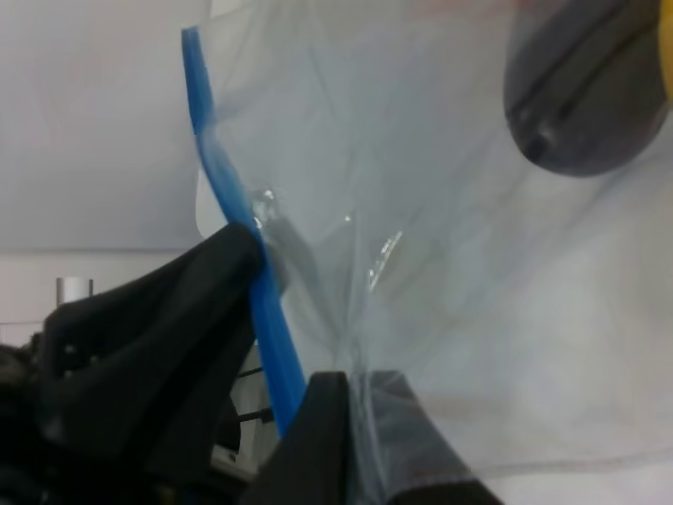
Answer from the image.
Q: If I'm looking through this camera, how far away is pixel (20, 46)?
A: 79 cm
Q: Can you estimate how far pixel (175, 48) is from pixel (20, 46)?
A: 19 cm
Q: How far back from the lens is pixel (143, 156)?
A: 89 cm
Q: Camera-to-pixel (101, 152) range?
A: 88 cm
Q: Estimate how far from the lens pixel (175, 48) is.
A: 83 cm
Q: How far is pixel (148, 39) from where the picture was taken?
A: 82 cm
Q: Please tell me the depth of pixel (175, 149) as seen from the camera.
A: 90 cm
